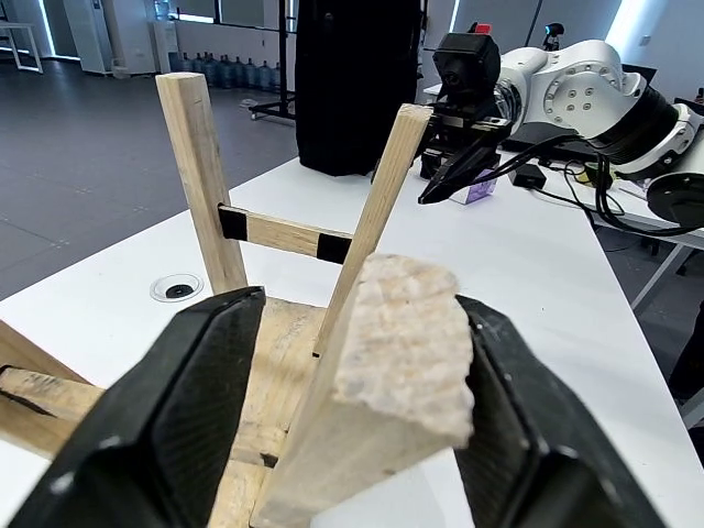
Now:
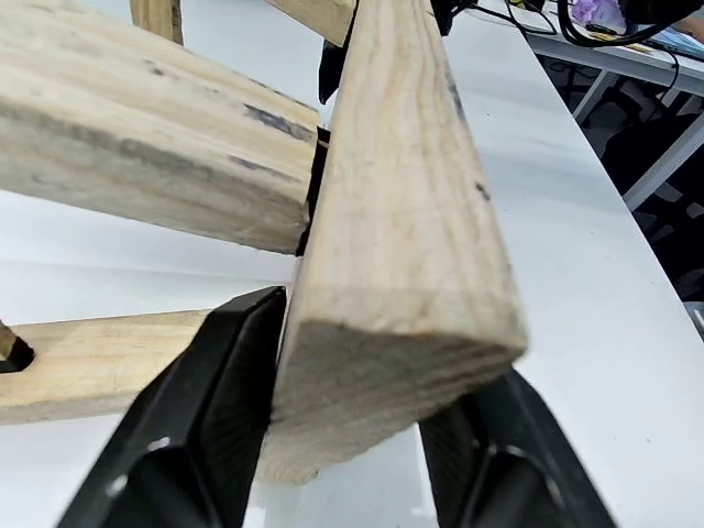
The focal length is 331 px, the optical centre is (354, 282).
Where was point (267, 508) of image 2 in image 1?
out of view
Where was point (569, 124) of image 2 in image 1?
[630, 322]
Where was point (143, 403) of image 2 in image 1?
on the gripper
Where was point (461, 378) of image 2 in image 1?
on the gripper
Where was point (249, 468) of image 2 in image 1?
on the gripper
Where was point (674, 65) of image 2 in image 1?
out of view
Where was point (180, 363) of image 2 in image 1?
on the gripper
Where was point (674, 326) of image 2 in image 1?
out of view
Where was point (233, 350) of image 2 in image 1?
on the gripper
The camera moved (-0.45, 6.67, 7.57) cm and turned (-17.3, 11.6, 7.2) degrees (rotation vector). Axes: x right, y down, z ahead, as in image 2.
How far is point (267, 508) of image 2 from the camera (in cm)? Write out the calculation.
Same point in image 1: out of view, so can't triangulate
Depth by eye ≈ 13.5 cm
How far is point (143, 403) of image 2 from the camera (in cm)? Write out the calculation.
Same point in image 1: it moves with the camera, so can't triangulate
Depth by eye ≈ 5.8 cm
